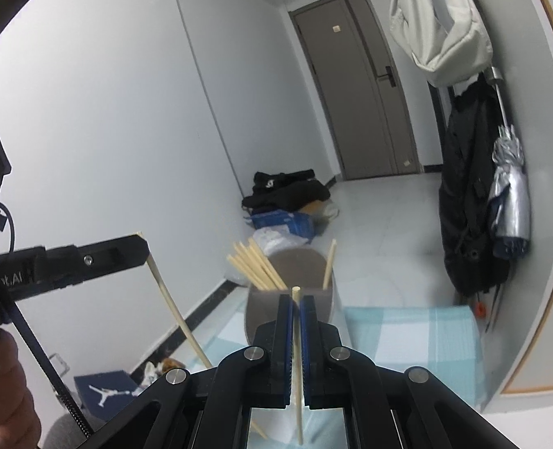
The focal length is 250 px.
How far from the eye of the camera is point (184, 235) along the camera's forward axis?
1.21 m

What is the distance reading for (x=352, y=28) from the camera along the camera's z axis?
1.82 m

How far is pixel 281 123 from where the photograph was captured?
194.2cm

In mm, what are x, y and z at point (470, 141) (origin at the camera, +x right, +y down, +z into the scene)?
(336, -153, 330)

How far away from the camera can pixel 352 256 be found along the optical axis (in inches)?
52.06

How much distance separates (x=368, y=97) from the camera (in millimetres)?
2126

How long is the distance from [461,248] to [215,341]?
1.687 feet

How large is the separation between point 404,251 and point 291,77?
1902 millimetres

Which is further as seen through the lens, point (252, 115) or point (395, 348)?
point (252, 115)

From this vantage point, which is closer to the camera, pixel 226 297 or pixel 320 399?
pixel 320 399

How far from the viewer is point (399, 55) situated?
1.74m

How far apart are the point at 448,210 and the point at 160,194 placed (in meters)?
1.14

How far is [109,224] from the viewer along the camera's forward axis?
89.8cm

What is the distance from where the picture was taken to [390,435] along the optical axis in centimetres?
3.9

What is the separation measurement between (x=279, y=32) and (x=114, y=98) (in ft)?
6.17

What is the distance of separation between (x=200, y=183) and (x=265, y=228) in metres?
0.46

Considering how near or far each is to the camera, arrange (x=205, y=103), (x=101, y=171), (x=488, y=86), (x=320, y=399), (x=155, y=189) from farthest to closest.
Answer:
(x=205, y=103) → (x=155, y=189) → (x=101, y=171) → (x=488, y=86) → (x=320, y=399)

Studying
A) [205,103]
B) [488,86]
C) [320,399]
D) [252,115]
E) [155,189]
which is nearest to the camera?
[320,399]

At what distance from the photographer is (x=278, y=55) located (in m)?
1.97

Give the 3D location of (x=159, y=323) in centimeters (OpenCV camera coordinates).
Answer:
(-56.5, 45.7, 104.5)

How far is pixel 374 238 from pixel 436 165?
4.443 feet

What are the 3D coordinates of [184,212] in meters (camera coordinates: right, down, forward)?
(-0.465, -0.064, 1.213)

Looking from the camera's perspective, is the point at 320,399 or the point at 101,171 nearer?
the point at 320,399
